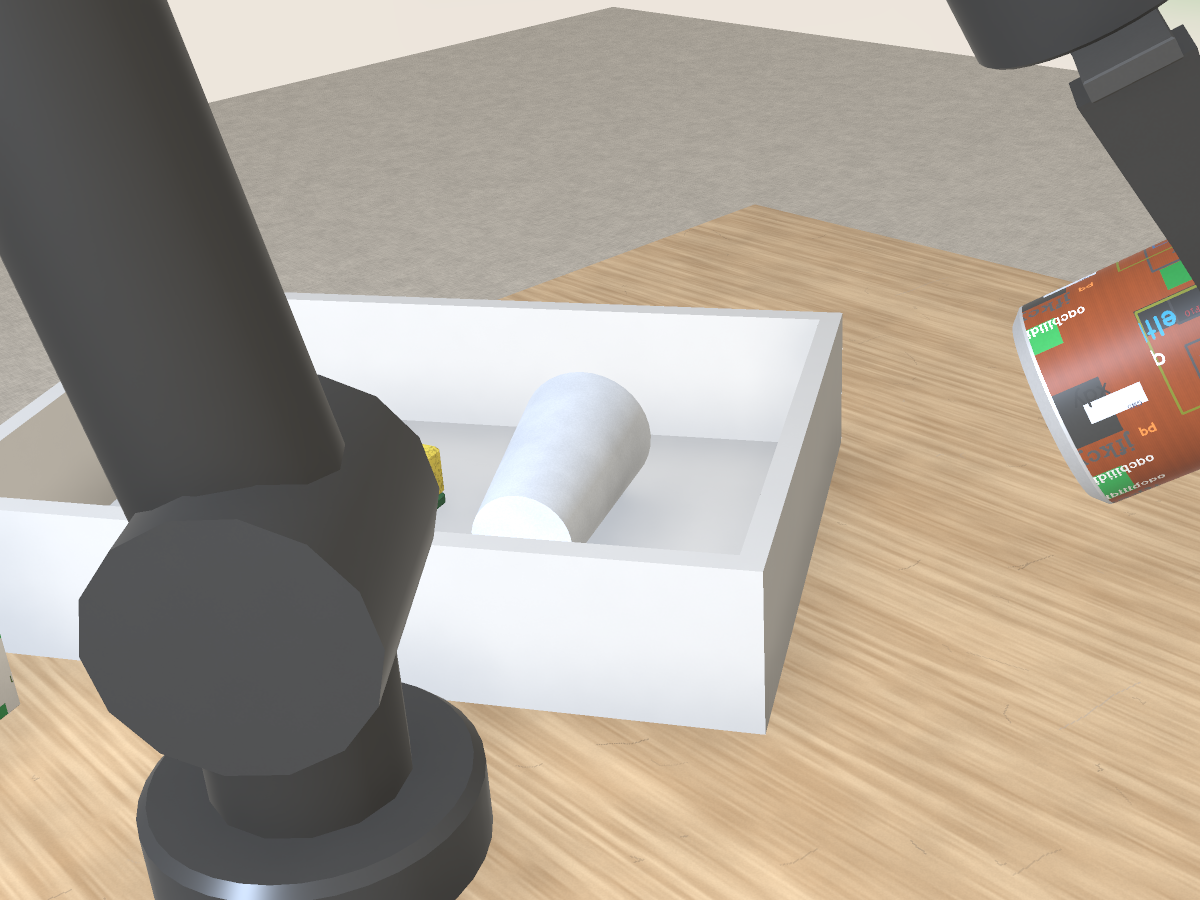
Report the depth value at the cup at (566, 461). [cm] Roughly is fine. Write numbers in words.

sixty-eight centimetres

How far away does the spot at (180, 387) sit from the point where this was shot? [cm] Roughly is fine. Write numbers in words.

forty-three centimetres

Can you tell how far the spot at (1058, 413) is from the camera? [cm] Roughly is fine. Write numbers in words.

forty-three centimetres

